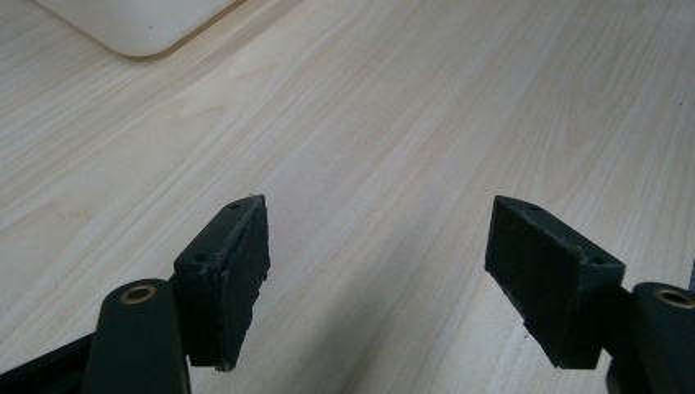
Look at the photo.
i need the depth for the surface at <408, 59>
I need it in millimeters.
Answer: 220 mm
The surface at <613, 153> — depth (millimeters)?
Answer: 195 mm
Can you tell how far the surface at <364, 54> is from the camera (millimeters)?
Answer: 220 mm
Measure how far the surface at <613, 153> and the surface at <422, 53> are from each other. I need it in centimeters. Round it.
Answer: 12 cm
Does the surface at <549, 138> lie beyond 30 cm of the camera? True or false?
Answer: false
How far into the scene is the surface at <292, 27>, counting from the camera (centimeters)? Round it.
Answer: 23 cm
